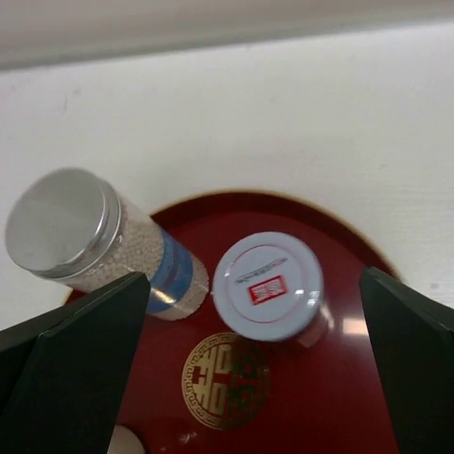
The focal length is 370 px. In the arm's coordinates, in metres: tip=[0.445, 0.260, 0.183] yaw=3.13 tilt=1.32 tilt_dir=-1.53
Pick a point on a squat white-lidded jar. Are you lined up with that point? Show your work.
Squat white-lidded jar: at (269, 276)
Going straight down, the gripper lands at: (278, 308)
Error right in the image ≈ -0.004 m
Error up in the image ≈ 0.017 m
Image right, in the arm's axes = (cos(yaw), sin(yaw)) = (cos(3.13), sin(3.13)) = (-1.000, 0.012)
Image up, in the arm's axes = (-sin(yaw), cos(yaw)) = (-0.012, -1.000)
Move = error right × image right + error up × image up = -0.004 × (-1.000, 0.012) + 0.017 × (-0.012, -1.000) = (0.004, -0.017) m
Target = tip + move = (0.445, 0.260) + (0.004, -0.017) = (0.449, 0.243) m
Distance to move = √(0.004² + (-0.017)²) = 0.017 m
Lined up (within 0.02 m)? 0.017 < 0.02, so yes
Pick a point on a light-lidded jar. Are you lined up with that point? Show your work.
Light-lidded jar: at (76, 234)
Going straight down, the gripper lands at: (278, 308)
Error right in the image ≈ -0.087 m
Error up in the image ≈ 0.029 m
Image right, in the arm's axes = (cos(yaw), sin(yaw)) = (cos(3.13), sin(3.13)) = (-1.000, 0.012)
Image up, in the arm's axes = (-sin(yaw), cos(yaw)) = (-0.012, -1.000)
Move = error right × image right + error up × image up = -0.087 × (-1.000, 0.012) + 0.029 × (-0.012, -1.000) = (0.087, -0.030) m
Target = tip + move = (0.445, 0.260) + (0.087, -0.030) = (0.532, 0.230) m
Distance to move = √(0.087² + (-0.030)²) = 0.092 m
Lined up (within 0.02 m)? 0.092 ≥ 0.02, so no
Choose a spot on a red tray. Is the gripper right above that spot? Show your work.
Red tray: at (292, 399)
Going straight down, the gripper lands at: (278, 308)
Error right in the image ≈ -0.010 m, after correcting for the viewing angle (in raw pixels, the point is right of the landing spot)
Error up in the image ≈ -0.043 m
Image right, in the arm's axes = (cos(yaw), sin(yaw)) = (cos(3.13), sin(3.13)) = (-1.000, 0.012)
Image up, in the arm's axes = (-sin(yaw), cos(yaw)) = (-0.012, -1.000)
Move = error right × image right + error up × image up = -0.010 × (-1.000, 0.012) + (-0.043) × (-0.012, -1.000) = (0.011, 0.043) m
Target = tip + move = (0.445, 0.260) + (0.011, 0.043) = (0.456, 0.303) m
Distance to move = √(0.011² + 0.043²) = 0.044 m
Lined up (within 0.02 m)? 0.044 ≥ 0.02, so no
